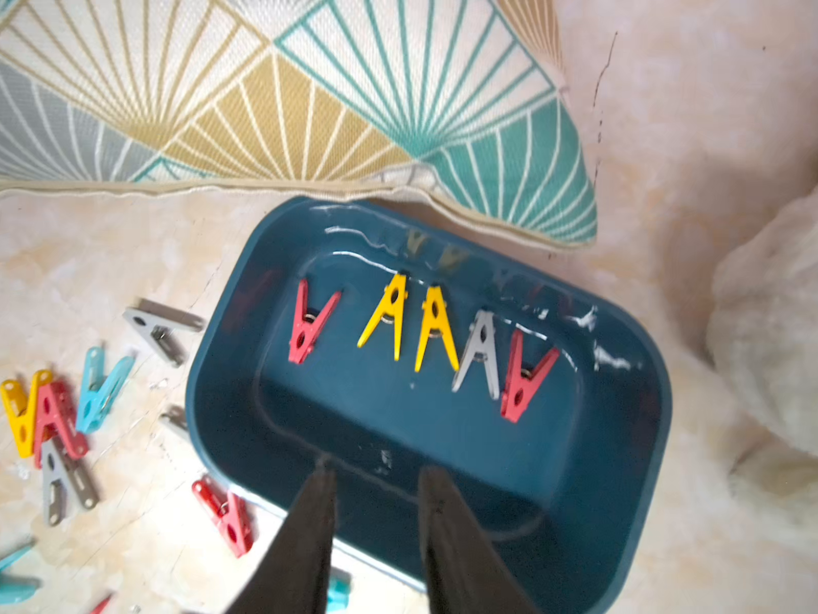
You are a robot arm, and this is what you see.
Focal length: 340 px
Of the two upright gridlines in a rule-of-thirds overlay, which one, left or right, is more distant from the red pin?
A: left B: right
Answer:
B: right
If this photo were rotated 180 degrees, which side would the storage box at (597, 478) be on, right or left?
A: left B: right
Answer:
A: left
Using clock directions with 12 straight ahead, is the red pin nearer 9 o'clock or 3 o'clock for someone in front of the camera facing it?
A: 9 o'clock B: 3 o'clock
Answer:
B: 3 o'clock
